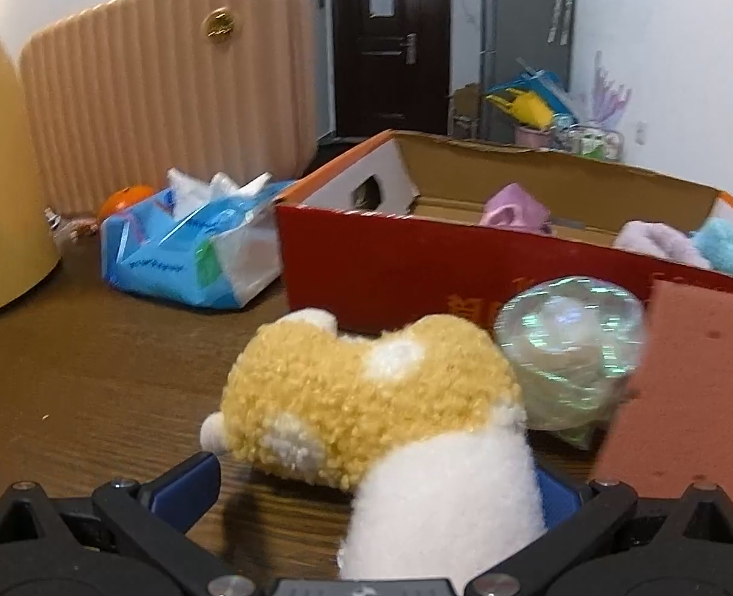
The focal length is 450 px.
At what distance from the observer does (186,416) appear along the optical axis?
190mm

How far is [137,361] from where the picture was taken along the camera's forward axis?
225mm

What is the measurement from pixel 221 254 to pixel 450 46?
14.537 ft

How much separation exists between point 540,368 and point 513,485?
0.177 ft

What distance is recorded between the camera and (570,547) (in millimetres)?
65

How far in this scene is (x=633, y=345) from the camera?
0.467ft

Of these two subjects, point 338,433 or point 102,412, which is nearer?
point 338,433

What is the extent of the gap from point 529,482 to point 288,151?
353mm

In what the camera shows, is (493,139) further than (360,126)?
No

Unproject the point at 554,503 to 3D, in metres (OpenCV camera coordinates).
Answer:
(0.048, 0.050, 0.099)

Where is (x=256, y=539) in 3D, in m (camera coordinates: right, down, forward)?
(-0.038, 0.082, 0.136)

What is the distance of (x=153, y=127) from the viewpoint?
35.8cm

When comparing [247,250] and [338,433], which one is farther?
[247,250]

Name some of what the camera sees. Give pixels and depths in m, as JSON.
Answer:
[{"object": "iridescent wrapped ball", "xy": [568, 352], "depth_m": 0.139}, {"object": "brown table", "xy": [65, 364], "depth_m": 0.222}, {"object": "box", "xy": [429, 267], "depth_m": 0.208}]

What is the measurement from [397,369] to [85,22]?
0.43 meters

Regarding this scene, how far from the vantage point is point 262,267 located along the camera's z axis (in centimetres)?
27.6

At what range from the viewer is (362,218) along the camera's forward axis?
0.674 ft

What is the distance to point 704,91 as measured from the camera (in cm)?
95.9
